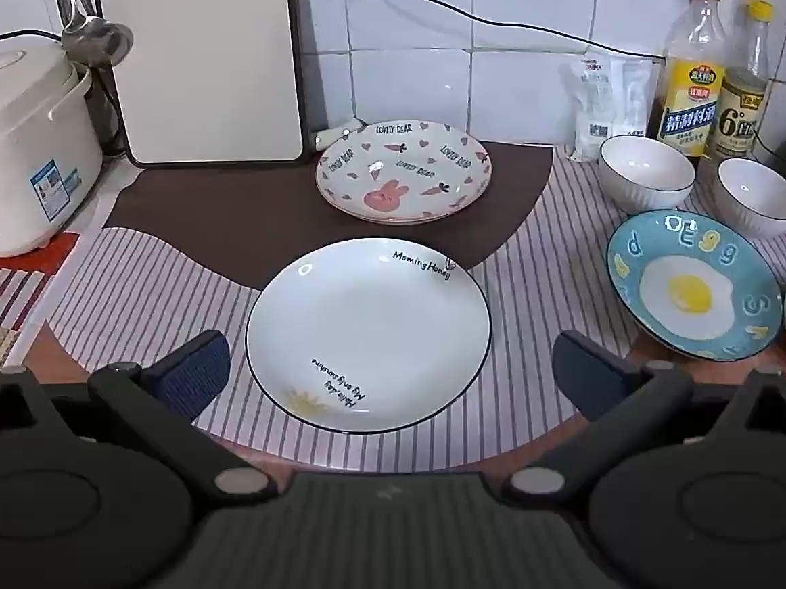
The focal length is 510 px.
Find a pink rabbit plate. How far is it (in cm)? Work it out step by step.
Pixel: (404, 170)
Edges: (314, 172), (492, 172)
Size in pixels = 492 - 314 = 178 px
Physical size ≈ 20.3 cm
Distance from the camera = focal length × physical size / size in pixels = 510 × 20.3 / 178 = 58.2 cm
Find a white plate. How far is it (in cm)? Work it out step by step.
Pixel: (368, 333)
Edges: (245, 336), (490, 336)
Size in pixels = 490 - 245 = 245 px
Physical size ≈ 20.2 cm
Distance from the camera = focal length × physical size / size in pixels = 510 × 20.2 / 245 = 42.0 cm
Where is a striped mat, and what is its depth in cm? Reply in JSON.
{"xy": [156, 300], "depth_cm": 47.8}
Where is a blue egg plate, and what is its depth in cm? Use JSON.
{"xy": [695, 284], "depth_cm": 43.7}
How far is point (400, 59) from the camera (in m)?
0.621
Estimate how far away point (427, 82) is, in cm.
63.7
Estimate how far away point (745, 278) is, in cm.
42.2
